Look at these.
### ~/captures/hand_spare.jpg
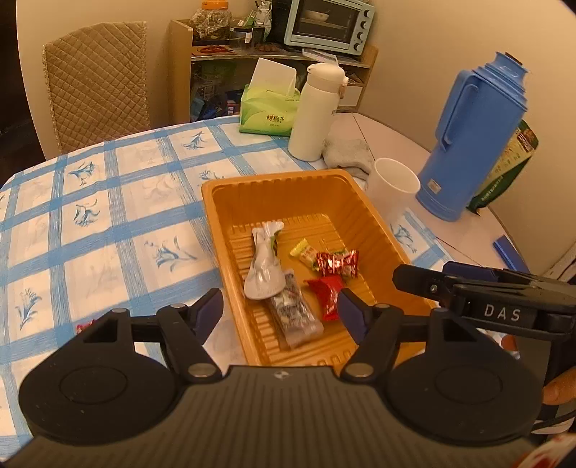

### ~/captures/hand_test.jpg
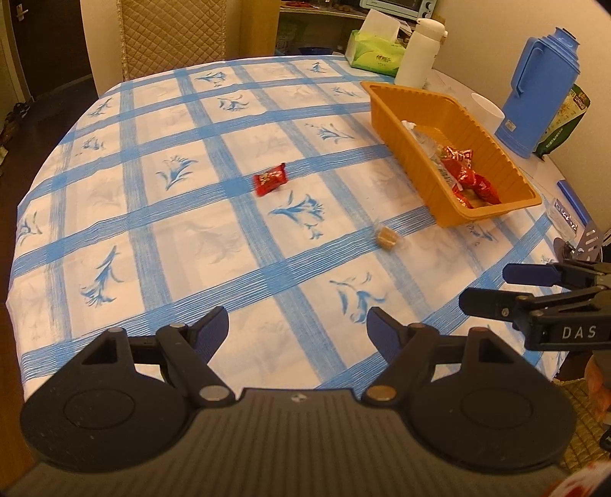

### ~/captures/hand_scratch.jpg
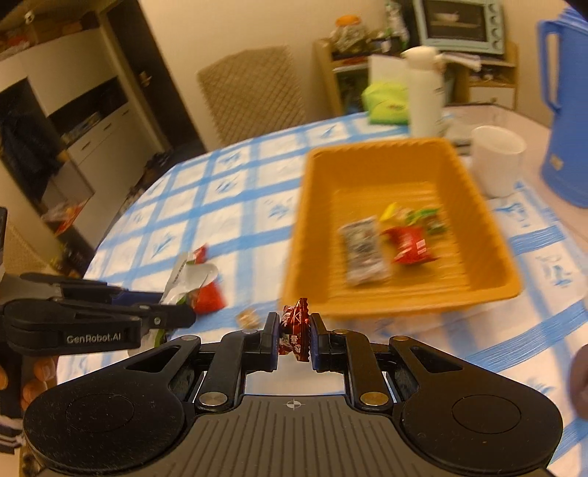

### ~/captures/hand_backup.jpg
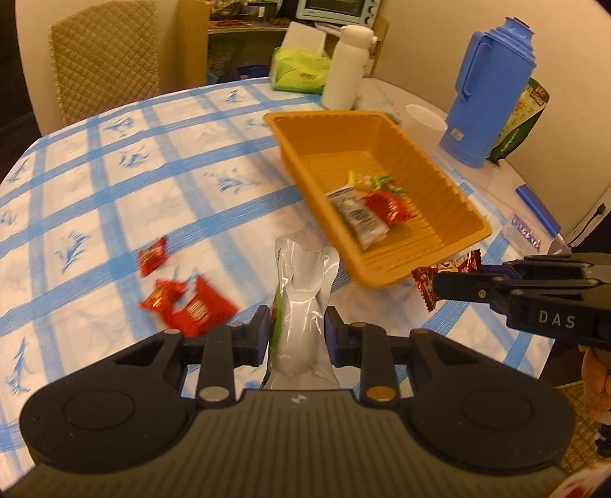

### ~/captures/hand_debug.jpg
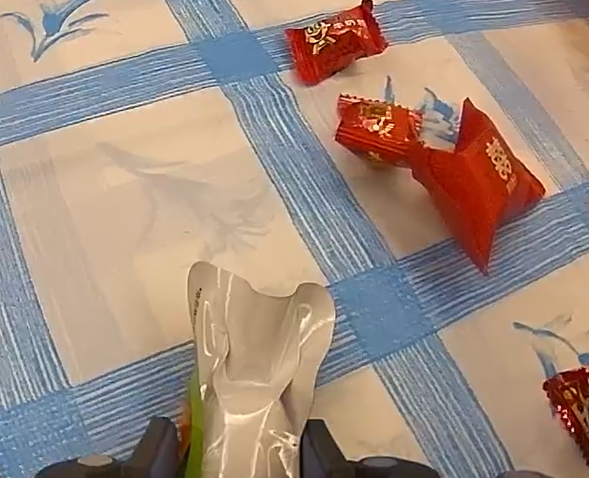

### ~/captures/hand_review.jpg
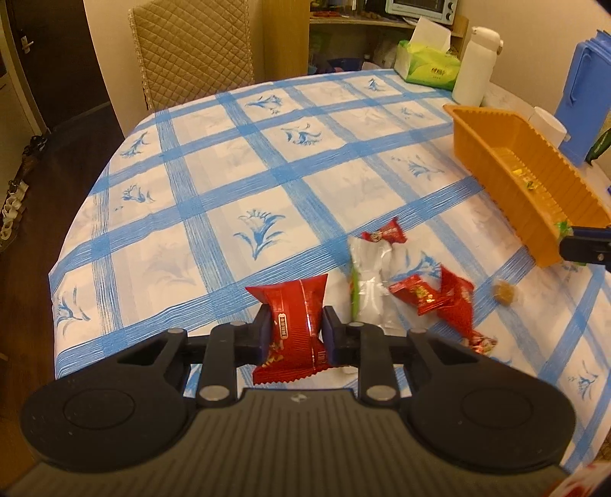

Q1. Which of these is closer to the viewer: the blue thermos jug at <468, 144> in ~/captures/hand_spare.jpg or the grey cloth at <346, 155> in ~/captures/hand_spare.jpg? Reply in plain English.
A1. I'd say the blue thermos jug.

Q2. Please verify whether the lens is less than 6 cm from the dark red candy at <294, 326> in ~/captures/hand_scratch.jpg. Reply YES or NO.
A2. NO.

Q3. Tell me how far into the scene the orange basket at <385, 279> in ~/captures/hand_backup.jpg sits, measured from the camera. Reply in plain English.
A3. I'd estimate 23.2 cm.

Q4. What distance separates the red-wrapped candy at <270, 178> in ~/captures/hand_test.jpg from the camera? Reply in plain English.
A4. About 30.2 cm.

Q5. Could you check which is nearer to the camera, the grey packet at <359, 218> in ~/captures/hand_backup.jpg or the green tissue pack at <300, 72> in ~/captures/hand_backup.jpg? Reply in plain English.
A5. Should be the grey packet.

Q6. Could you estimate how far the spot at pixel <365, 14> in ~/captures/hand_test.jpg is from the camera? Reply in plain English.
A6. Estimated at 92.2 cm.

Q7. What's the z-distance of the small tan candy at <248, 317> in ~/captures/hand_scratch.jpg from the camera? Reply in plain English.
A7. The small tan candy at <248, 317> in ~/captures/hand_scratch.jpg sits about 29.6 cm away.

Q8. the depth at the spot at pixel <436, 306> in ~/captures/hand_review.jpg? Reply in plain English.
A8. That's 20.3 cm.

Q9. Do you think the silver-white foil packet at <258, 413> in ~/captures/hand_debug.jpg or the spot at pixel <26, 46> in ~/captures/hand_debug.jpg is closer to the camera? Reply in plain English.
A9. The silver-white foil packet at <258, 413> in ~/captures/hand_debug.jpg is the nearer one.

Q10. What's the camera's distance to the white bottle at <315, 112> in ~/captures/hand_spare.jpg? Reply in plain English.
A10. Depth: 42.6 cm.

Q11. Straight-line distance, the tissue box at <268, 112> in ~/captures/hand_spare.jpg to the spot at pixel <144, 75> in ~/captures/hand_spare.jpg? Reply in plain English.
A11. About 71.9 cm, straight-line.

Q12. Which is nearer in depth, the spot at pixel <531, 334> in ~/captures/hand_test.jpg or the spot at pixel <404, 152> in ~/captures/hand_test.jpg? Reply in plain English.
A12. Should be the spot at pixel <531, 334> in ~/captures/hand_test.jpg.

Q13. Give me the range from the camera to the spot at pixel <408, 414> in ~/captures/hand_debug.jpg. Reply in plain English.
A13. Looks like 18.9 cm.

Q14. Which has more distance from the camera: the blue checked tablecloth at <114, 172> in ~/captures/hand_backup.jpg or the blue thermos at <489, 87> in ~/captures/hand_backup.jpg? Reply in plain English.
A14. The blue thermos is the farther one.

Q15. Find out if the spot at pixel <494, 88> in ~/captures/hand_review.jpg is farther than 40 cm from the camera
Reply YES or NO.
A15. YES.

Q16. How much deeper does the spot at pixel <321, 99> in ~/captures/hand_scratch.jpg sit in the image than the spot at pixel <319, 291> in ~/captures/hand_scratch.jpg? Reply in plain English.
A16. About 98.3 cm.

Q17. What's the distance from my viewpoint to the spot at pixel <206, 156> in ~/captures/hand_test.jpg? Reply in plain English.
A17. The depth is 33.2 cm.

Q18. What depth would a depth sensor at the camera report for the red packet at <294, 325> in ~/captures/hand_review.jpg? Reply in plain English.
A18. The camera is 13.8 cm from the red packet at <294, 325> in ~/captures/hand_review.jpg.

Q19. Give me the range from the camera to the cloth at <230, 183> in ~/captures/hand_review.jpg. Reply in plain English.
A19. I'd say 31.1 cm.

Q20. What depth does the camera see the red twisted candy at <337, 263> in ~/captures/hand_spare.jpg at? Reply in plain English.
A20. Its depth is about 32.7 cm.

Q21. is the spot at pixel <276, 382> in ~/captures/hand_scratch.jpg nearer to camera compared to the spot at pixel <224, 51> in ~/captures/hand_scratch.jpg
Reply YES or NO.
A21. YES.

